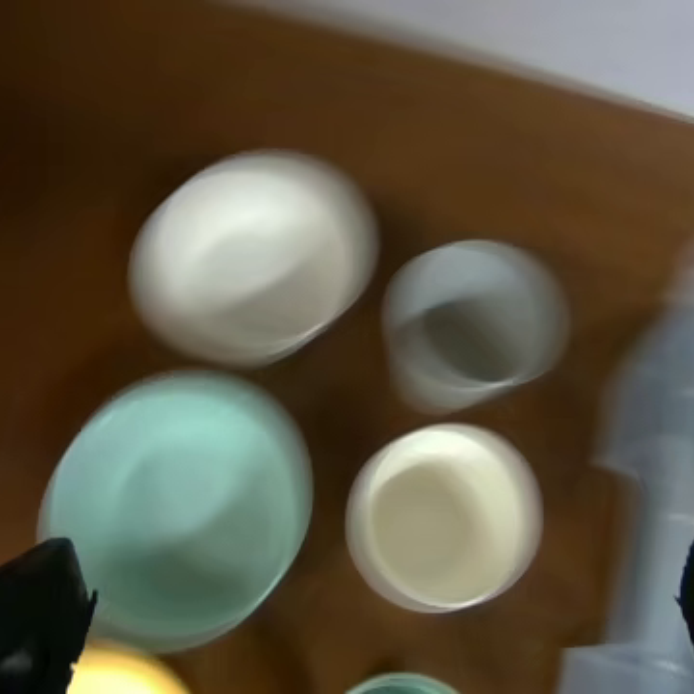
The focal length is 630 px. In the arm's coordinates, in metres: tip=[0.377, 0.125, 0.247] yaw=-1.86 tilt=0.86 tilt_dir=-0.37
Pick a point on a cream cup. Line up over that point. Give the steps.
Cream cup: at (444, 515)
Spot straight below the gripper: (346, 598)
Error right in the picture ≈ 0.045 m
Error up in the picture ≈ 0.036 m
Picture right, in the arm's axes = (cos(yaw), sin(yaw)) = (cos(-1.86), sin(-1.86)) = (-0.285, -0.958)
Picture up, in the arm's axes = (-sin(yaw), cos(yaw)) = (0.958, -0.285)
Move = error right * picture right + error up * picture up = 0.045 * (-0.285, -0.958) + 0.036 * (0.958, -0.285) = (0.022, -0.053) m
Goal = tip + move = (0.377, 0.125) + (0.022, -0.053) = (0.399, 0.072) m
Distance to move = sqrt(0.022^2 + (-0.053)^2) = 0.057 m
Lined up to begin with (within 0.02 m)? 0.057 >= 0.02, so no
